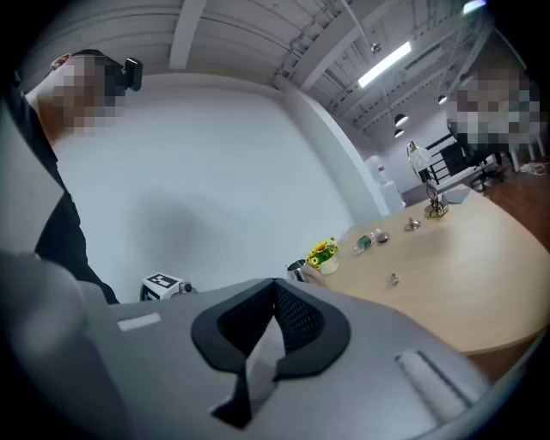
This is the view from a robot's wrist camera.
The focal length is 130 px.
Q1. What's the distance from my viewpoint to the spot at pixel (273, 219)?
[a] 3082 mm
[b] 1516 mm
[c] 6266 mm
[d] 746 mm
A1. d

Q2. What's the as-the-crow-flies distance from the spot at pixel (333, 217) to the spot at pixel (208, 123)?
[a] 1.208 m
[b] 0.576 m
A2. a

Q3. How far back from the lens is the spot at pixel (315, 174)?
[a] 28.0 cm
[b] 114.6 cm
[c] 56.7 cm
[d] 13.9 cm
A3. b

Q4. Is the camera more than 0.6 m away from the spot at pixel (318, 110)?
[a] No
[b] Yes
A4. b

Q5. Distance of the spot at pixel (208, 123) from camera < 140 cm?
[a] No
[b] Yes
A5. b

